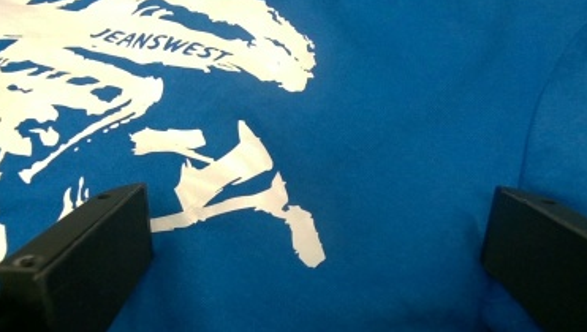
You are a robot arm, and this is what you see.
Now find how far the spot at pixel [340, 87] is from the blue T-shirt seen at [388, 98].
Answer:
Approximately 14 mm.
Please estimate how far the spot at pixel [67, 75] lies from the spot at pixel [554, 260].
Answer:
Approximately 134 mm.
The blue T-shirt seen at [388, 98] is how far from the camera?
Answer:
Approximately 104 mm.
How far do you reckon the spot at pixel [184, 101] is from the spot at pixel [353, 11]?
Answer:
Approximately 73 mm.
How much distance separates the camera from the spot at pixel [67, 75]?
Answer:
Approximately 103 mm.
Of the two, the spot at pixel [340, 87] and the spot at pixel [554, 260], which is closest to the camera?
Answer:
The spot at pixel [554, 260].
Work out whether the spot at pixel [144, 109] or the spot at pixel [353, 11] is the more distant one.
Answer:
The spot at pixel [353, 11].
